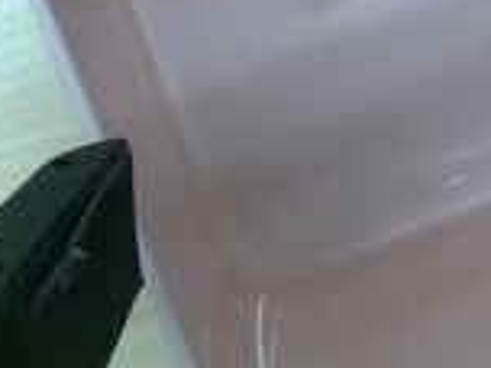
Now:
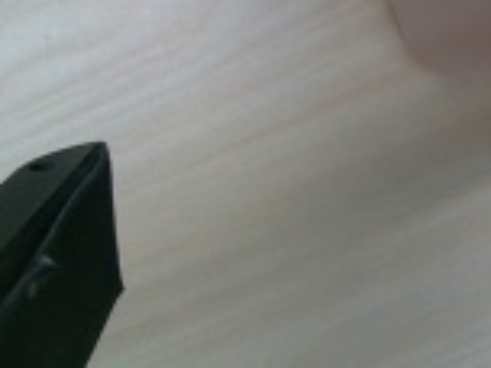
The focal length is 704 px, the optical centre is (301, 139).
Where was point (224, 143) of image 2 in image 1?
hidden
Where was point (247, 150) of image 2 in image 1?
hidden
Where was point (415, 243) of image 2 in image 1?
out of view
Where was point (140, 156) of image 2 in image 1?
out of view
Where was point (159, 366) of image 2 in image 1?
out of view
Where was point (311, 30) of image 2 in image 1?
hidden
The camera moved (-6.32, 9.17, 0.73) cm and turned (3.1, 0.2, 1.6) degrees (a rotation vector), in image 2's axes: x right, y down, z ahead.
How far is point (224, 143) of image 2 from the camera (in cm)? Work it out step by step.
Same point in image 1: hidden, so can't triangulate
Depth: about 24.2 cm
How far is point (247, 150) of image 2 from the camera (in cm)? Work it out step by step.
Same point in image 1: hidden, so can't triangulate
Depth: about 24.4 cm
